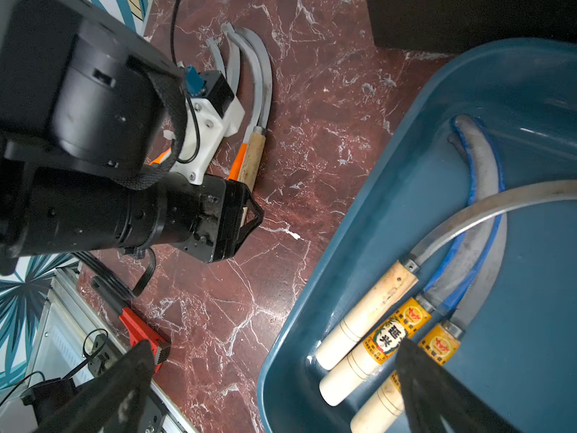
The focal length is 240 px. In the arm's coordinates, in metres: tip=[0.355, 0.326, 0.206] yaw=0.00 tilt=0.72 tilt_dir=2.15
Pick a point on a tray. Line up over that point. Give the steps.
Tray: at (537, 359)
Where the gripper would land: (348, 285)
Offset right in the image ≈ 0.144 m
Offset up in the image ≈ -0.044 m
Image right, in the arm's axes = (cos(yaw), sin(yaw)) = (cos(0.00), sin(0.00)) = (1.000, 0.000)
Image up, in the arm's axes = (-sin(yaw), cos(yaw)) = (0.000, 1.000)
Move = offset right × image right + offset up × image up = 0.144 × (1.000, 0.000) + (-0.044) × (0.000, 1.000) = (0.144, -0.044) m
New position = tip + move = (0.355, 0.326) + (0.144, -0.044) = (0.499, 0.282) m
Length of the move = √(0.144² + (-0.044)²) = 0.151 m
Already lined up (within 0.02 m)? 0.151 ≥ 0.02, so no
